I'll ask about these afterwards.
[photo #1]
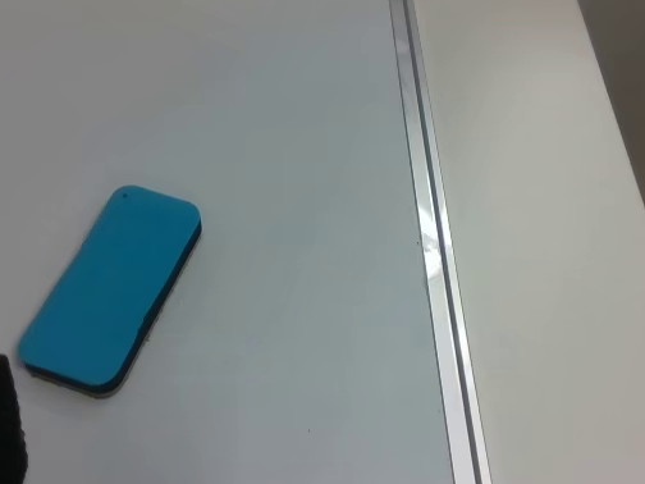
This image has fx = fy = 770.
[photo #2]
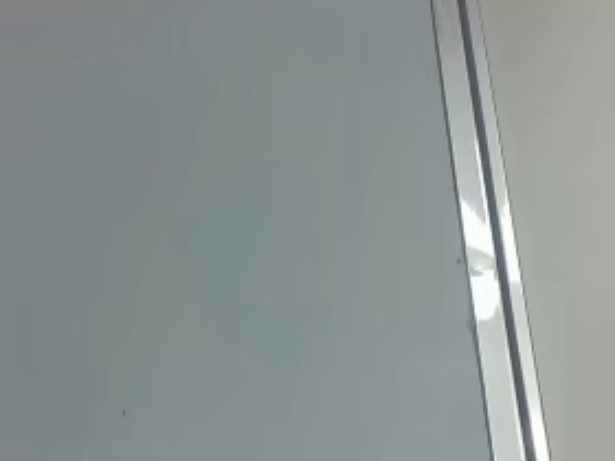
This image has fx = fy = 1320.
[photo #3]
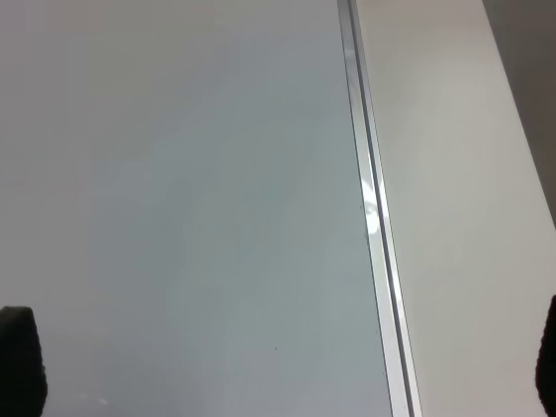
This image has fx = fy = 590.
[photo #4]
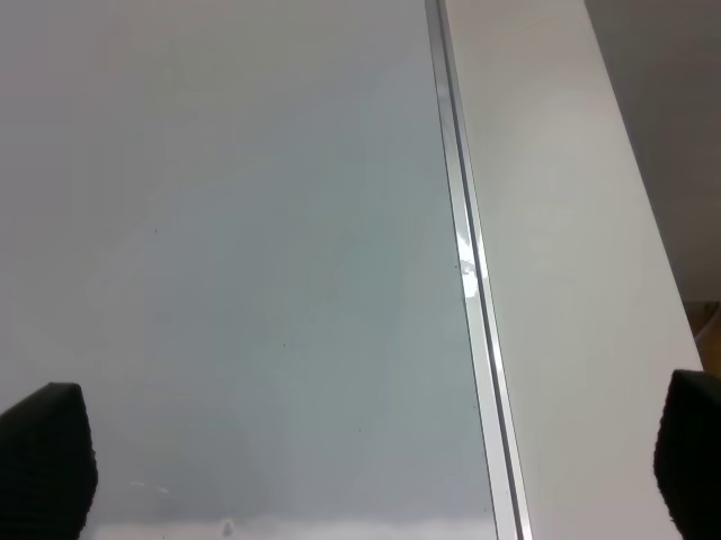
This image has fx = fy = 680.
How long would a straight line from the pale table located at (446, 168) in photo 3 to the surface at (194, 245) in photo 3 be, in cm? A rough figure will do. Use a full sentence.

Taking depth into account, the pale table located at (446, 168) in photo 3 and the surface at (194, 245) in photo 3 are 20 cm apart.

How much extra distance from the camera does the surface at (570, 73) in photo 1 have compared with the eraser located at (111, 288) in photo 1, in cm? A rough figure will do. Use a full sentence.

Behind the eraser located at (111, 288) in photo 1, at a greater camera distance, sits the surface at (570, 73) in photo 1, by 15 cm.

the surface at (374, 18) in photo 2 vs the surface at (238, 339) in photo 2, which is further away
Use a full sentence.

Of the surface at (374, 18) in photo 2 and the surface at (238, 339) in photo 2, the one farther from the camera is the surface at (374, 18) in photo 2.

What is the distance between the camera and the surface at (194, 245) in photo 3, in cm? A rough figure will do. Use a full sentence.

Along the camera's viewing axis, the surface at (194, 245) in photo 3 is 40 cm out.

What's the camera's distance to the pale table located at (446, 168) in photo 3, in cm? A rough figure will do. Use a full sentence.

The pale table located at (446, 168) in photo 3 has a depth from the camera of 46 cm.

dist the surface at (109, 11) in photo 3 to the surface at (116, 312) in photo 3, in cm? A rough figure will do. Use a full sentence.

As the crow flies, the surface at (109, 11) in photo 3 to the surface at (116, 312) in photo 3 is 32 cm.

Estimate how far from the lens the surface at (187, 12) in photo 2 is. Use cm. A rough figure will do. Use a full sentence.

The scene depth at the surface at (187, 12) in photo 2 is 50 cm.

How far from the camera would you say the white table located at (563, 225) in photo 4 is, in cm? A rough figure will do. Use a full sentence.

The white table located at (563, 225) in photo 4 sits 45 cm from the camera.

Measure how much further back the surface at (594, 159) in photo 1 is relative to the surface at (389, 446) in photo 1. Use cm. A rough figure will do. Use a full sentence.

Measured from the camera, the surface at (594, 159) in photo 1 sits behind the surface at (389, 446) in photo 1 by 12 cm.

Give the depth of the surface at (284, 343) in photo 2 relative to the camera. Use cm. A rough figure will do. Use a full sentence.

From where the picture was taken, the surface at (284, 343) in photo 2 is about 40 cm away.

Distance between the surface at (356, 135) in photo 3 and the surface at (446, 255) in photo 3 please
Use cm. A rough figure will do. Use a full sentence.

The actual distance between the surface at (356, 135) in photo 3 and the surface at (446, 255) in photo 3 is close to 12 cm.

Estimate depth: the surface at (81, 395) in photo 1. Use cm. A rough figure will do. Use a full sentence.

The estimated depth of the surface at (81, 395) in photo 1 from the camera is 36 cm.

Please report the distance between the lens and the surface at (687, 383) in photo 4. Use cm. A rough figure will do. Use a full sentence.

The z-distance from the camera to the surface at (687, 383) in photo 4 is 11 cm.

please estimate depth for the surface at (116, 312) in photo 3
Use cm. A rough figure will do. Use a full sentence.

The camera's distance to the surface at (116, 312) in photo 3 comes out to 37 cm.

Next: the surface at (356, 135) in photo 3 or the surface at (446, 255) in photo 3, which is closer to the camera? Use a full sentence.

Comparing the surface at (356, 135) in photo 3 with the surface at (446, 255) in photo 3, the nearer to the camera is the surface at (446, 255) in photo 3.

